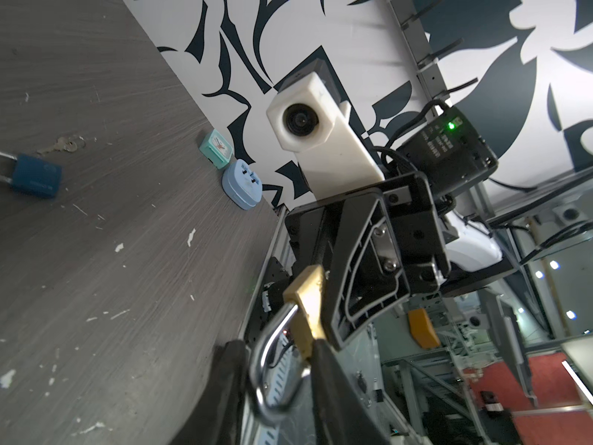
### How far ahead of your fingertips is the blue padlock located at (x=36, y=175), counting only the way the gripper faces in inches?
7.1 inches

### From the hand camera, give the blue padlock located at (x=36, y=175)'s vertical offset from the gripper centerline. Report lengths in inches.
0.3 inches up

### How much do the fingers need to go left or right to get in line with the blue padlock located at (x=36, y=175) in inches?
9.4 inches to the left

